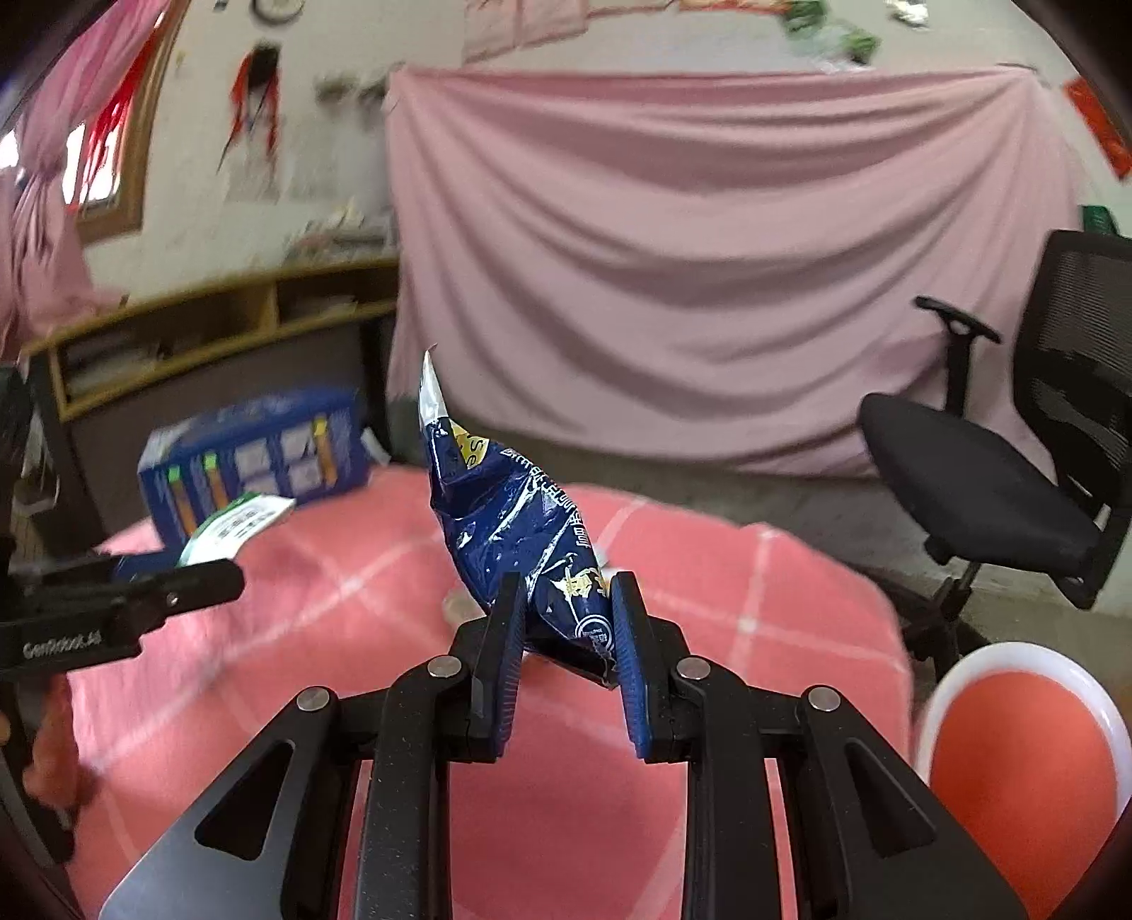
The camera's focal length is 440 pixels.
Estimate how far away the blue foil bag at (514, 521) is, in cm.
14.8
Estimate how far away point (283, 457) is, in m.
0.274
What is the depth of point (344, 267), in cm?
87.3
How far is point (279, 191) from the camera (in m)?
0.877
